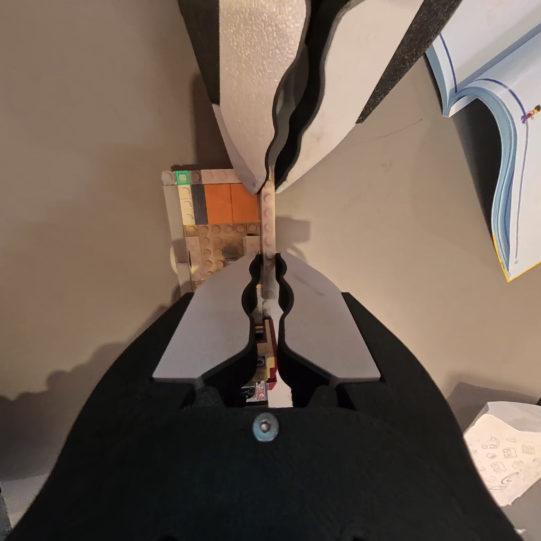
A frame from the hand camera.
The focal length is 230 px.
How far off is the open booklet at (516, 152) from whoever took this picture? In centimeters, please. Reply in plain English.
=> The distance between the lens and the open booklet at (516, 152) is 13.6 cm.
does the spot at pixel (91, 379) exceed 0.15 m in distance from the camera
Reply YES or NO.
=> YES
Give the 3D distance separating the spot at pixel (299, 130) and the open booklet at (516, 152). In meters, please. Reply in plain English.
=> The real-world distance between the spot at pixel (299, 130) and the open booklet at (516, 152) is approximately 0.138 m.
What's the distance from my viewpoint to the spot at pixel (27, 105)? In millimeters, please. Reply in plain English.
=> In camera coordinates, the spot at pixel (27, 105) has a depth of 139 mm.
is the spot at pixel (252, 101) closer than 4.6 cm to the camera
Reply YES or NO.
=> NO
